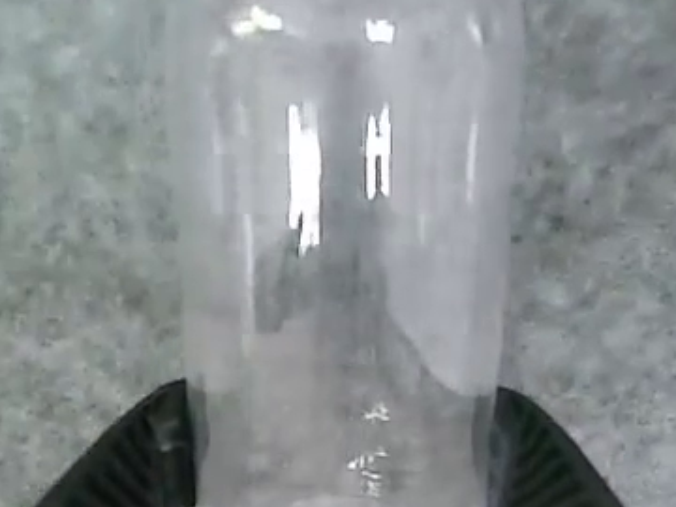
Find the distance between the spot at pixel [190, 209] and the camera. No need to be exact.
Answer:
0.12 m, roughly.
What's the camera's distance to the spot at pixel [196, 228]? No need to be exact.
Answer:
The camera is 0.12 m from the spot at pixel [196, 228].
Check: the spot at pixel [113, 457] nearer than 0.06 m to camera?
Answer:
no
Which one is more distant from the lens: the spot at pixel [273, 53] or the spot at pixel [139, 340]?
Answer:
The spot at pixel [139, 340] is the more distant one.
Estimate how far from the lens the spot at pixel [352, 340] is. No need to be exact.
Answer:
The spot at pixel [352, 340] sits about 0.12 m away.
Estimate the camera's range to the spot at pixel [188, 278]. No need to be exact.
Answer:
I'd say 0.12 m.
